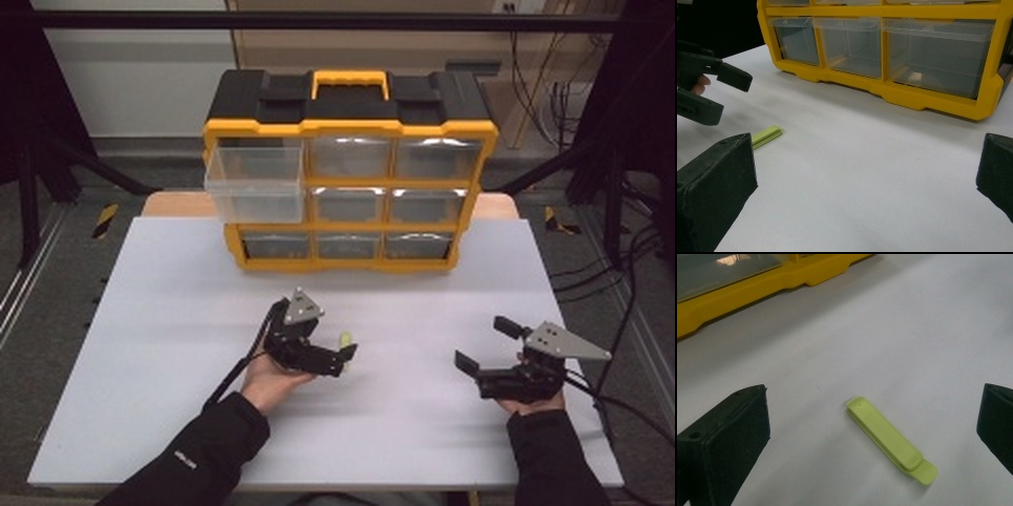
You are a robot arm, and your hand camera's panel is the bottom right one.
Set the gripper width for the green clip @ (891, 440): how wide is it (centimeters)? 1.5
Depth reading at the green clip @ (891, 440) (centimeters)? 13.5
Give the true size of the green clip @ (891, 440) along its longest axis. Answer in centimeters. 6.7
